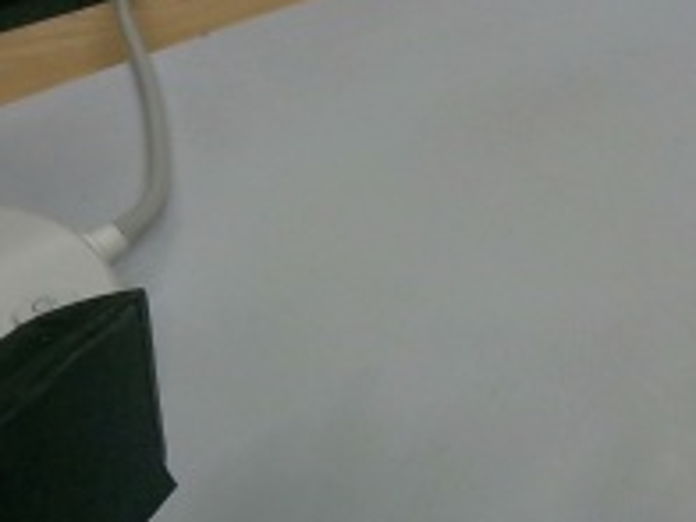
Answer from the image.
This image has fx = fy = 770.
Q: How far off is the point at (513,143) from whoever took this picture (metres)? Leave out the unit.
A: 0.324
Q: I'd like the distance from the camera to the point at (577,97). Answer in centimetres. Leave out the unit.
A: 34.9
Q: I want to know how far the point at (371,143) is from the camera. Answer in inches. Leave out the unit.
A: 12.8
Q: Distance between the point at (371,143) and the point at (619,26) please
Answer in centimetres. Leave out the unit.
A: 17.0
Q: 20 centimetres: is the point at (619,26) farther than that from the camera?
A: Yes.
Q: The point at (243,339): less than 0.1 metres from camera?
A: No.
